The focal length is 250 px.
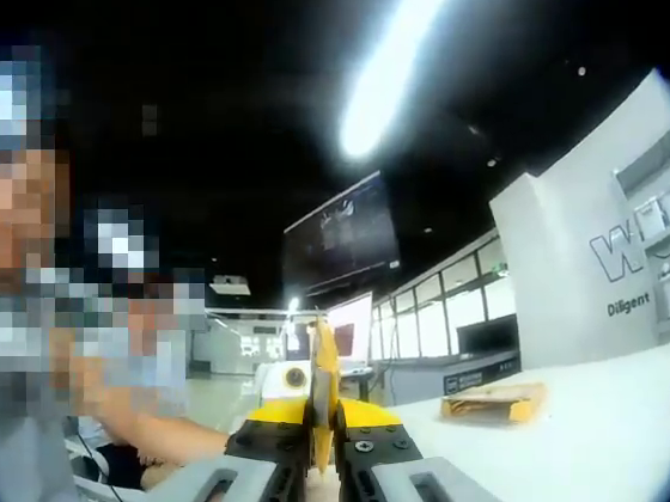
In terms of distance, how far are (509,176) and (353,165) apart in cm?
187.9

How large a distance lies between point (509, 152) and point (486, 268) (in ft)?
6.475

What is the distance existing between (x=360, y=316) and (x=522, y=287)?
7.829 feet

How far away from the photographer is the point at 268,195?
2.823 meters

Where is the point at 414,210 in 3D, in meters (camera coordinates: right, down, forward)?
(1.035, -0.537, 3.172)

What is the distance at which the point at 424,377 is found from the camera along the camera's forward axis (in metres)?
2.122

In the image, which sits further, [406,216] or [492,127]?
[406,216]

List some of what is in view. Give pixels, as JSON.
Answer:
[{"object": "white wall", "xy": [562, 267]}]

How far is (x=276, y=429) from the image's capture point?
70 mm

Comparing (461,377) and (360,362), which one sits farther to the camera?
(461,377)

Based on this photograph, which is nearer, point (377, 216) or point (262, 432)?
point (262, 432)

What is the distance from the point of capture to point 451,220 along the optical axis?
332.9 cm

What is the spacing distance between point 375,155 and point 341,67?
3.306ft

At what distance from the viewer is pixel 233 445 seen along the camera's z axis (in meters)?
0.057

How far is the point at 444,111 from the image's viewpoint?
6.269 feet

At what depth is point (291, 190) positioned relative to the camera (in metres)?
2.794

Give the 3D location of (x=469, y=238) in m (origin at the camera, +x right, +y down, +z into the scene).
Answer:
(2.173, -0.252, 3.689)

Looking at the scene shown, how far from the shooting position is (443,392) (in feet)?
6.014
